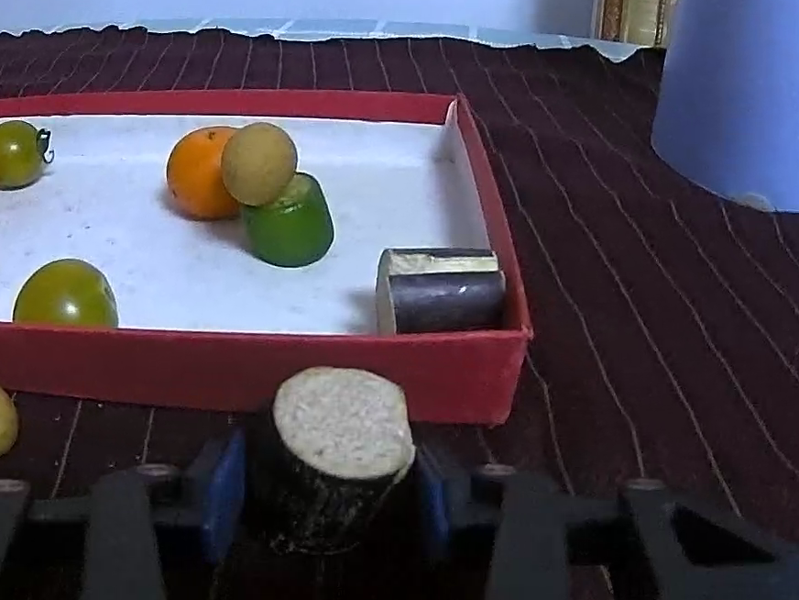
If this picture were rotated 90 degrees clockwise, which of the blue kettle or the green tomato at [60, 293] would be further left?
a. the green tomato b. the blue kettle
Answer: a
Which side edge of the image, right or left, would the green tomato at [60, 293] reach if pushed sideways along the longest route out?
a. left b. right
Answer: b
Would a robot be mistaken if it reported that the small yellow fruit at [258, 161] appears right of the green tomato at [60, 293] in the camera image?
a. yes b. no
Answer: b
Of the right or left border of the picture, which does the dark red striped cloth at [783, 368] sit nearer to?
a. left b. right
Answer: b
In a y-up frame laid over the photo, is the y component of the offset vector from the small yellow fruit at [258, 161] toward the green tomato at [60, 293] positive or negative?
a. positive b. negative
Answer: b
Is a rightward move in the image the correct choice for getting from the blue kettle to the small yellow fruit at [258, 161]?
a. no b. yes
Answer: a
